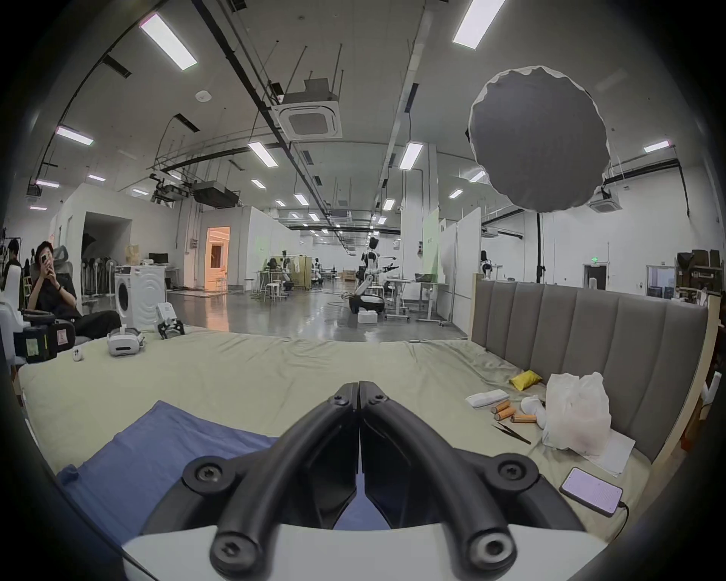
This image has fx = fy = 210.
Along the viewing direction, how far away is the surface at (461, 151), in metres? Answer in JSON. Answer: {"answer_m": 5.280}
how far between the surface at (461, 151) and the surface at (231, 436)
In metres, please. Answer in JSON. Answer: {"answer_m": 7.525}
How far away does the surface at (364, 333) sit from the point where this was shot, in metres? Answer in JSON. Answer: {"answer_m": 3.029}
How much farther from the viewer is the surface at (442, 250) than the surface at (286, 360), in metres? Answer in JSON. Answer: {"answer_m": 3.205}
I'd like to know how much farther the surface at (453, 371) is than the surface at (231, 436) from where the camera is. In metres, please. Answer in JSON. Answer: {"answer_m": 0.401}
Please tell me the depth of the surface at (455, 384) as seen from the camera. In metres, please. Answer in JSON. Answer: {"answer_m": 0.635}
